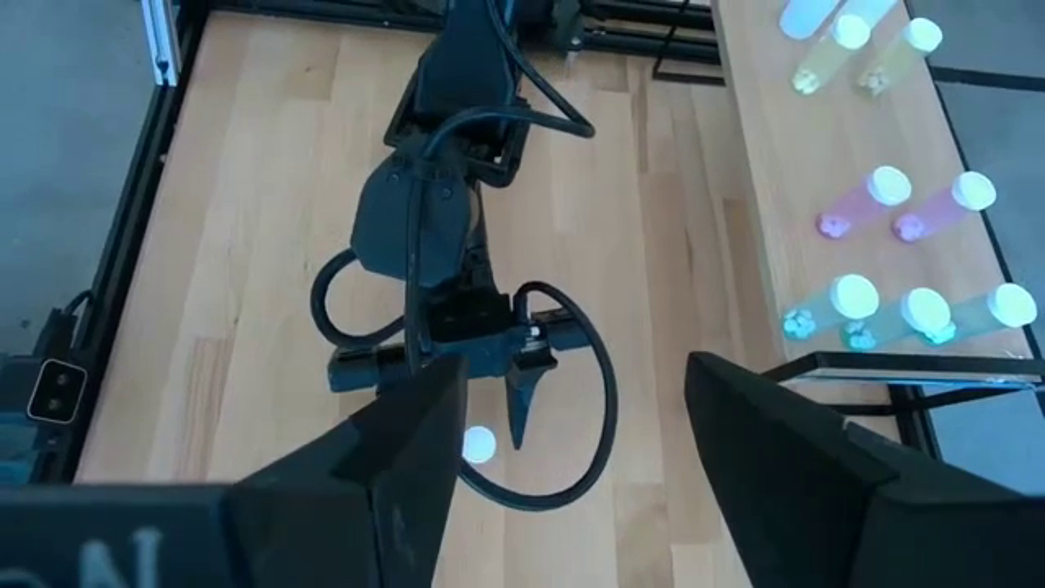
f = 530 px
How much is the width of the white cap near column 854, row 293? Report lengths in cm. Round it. Approximately 3 cm
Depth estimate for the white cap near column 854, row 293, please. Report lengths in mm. Approximately 314 mm
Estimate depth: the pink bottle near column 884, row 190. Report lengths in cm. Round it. Approximately 35 cm
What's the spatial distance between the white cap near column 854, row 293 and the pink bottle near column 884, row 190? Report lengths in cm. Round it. Approximately 8 cm
